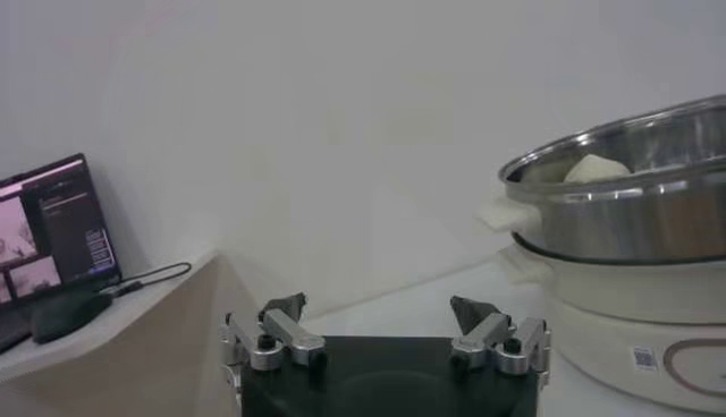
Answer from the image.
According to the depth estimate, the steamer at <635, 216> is 11.2 inches from the camera.
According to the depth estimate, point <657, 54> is 25.4 inches from the camera.
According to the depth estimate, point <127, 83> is 26.3 inches from the camera.
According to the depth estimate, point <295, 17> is 25.3 inches from the camera.
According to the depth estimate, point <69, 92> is 26.5 inches from the camera.
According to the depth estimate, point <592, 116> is 26.4 inches from the camera.
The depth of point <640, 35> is 25.2 inches.
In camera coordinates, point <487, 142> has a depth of 27.0 inches.
